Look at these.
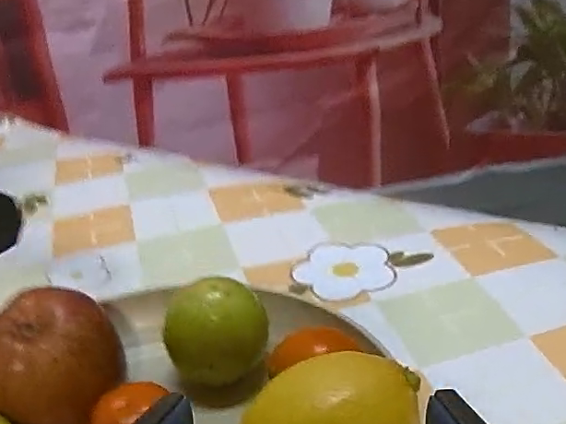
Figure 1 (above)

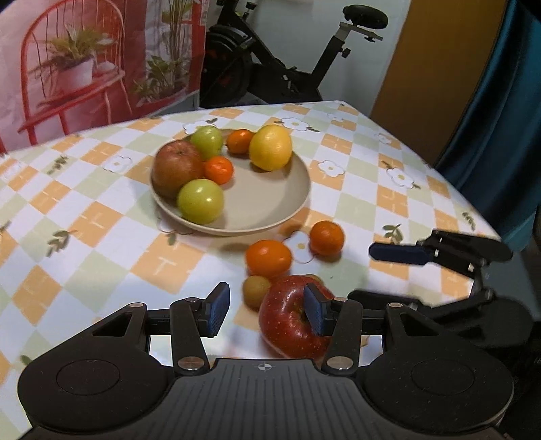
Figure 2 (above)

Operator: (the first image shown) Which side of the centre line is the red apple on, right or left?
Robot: Left
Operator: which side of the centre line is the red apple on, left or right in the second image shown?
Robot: Left
